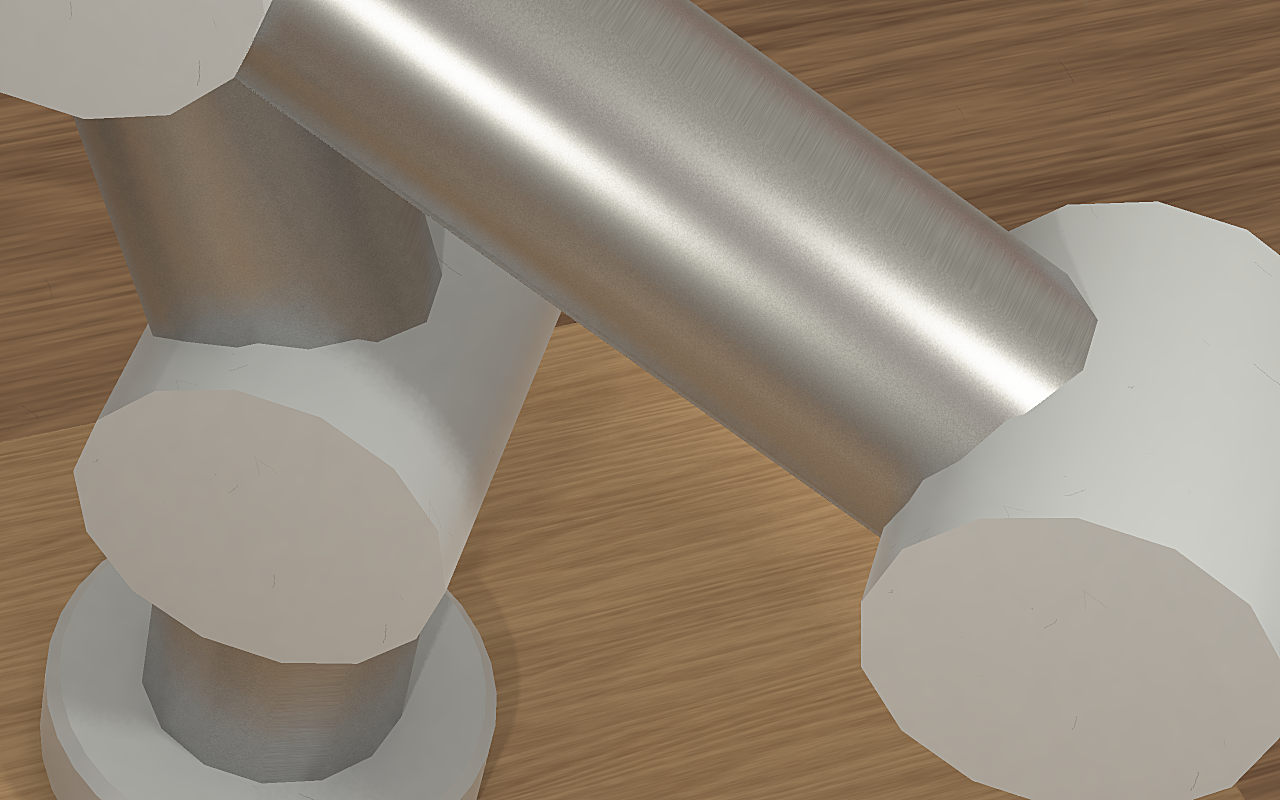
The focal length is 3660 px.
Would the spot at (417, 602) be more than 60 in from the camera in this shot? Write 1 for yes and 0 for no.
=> 0
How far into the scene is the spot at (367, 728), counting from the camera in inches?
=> 43.8 in
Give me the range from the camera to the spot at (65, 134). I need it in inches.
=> 94.8 in
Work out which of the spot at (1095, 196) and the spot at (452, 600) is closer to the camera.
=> The spot at (452, 600)
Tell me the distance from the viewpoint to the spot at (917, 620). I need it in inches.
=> 35.7 in
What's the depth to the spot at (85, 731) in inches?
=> 43.9 in
